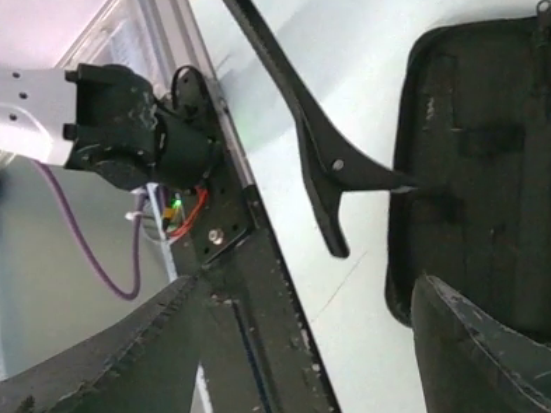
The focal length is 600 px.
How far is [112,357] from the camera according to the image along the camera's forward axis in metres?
0.09

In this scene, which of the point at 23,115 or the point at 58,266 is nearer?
the point at 23,115

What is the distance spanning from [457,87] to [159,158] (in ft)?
0.84

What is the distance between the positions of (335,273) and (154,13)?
0.40 meters

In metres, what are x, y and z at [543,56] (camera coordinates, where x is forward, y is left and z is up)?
(0.375, -0.171, 0.096)

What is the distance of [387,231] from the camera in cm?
41.5

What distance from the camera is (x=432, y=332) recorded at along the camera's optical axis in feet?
0.38

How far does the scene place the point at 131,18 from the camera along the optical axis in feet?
2.41

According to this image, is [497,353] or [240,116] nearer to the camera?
[497,353]

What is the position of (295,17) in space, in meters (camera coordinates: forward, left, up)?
(0.549, -0.019, 0.171)

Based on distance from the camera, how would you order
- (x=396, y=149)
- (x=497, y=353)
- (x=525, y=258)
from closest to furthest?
(x=497, y=353) < (x=525, y=258) < (x=396, y=149)

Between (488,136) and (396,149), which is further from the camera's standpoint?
(396,149)

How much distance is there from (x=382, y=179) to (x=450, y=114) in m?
0.29

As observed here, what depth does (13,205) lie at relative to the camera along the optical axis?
86.4 centimetres

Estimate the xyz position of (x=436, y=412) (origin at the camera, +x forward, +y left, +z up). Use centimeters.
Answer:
(11.3, -3.1, -3.9)

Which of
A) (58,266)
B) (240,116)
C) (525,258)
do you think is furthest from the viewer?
(58,266)

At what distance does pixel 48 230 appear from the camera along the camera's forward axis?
2.563 ft

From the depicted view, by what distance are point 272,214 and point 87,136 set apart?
0.16m

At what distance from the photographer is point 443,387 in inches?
4.17

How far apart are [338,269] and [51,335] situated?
42.5 cm

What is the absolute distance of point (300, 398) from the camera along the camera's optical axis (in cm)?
46.5

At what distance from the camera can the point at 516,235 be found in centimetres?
36.7

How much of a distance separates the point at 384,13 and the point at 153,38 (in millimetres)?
312
